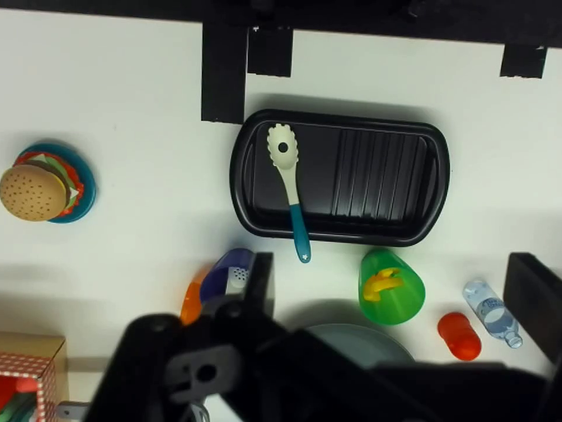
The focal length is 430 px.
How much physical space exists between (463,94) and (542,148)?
0.12m

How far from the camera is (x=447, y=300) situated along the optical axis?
0.58m

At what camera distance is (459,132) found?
50.6 cm

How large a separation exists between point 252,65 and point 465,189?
0.30 metres

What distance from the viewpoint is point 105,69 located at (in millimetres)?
495

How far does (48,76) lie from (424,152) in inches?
17.35

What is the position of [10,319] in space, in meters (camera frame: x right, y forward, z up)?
(-0.369, 0.609, -0.148)

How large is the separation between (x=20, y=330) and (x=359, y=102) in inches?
21.61

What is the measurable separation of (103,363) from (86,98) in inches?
14.51

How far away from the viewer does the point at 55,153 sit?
516 mm

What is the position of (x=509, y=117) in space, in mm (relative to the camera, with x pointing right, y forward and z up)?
(272, 498, 112)

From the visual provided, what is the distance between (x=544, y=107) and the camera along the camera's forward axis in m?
0.49

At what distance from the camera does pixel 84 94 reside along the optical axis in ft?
1.66

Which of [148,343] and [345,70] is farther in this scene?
[345,70]

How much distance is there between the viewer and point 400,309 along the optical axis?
20.42 inches

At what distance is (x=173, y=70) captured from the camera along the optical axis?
493 millimetres

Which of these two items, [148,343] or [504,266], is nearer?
[148,343]

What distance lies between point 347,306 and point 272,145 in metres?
0.25

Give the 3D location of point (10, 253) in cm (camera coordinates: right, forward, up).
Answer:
(-34.8, 57.6, -5.5)

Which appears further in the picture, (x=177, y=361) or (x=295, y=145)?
(x=295, y=145)

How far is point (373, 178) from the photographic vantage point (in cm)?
52.3

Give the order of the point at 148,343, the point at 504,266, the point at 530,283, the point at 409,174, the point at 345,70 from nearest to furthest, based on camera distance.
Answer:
the point at 148,343, the point at 530,283, the point at 345,70, the point at 409,174, the point at 504,266

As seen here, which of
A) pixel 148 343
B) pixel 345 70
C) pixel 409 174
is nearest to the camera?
pixel 148 343
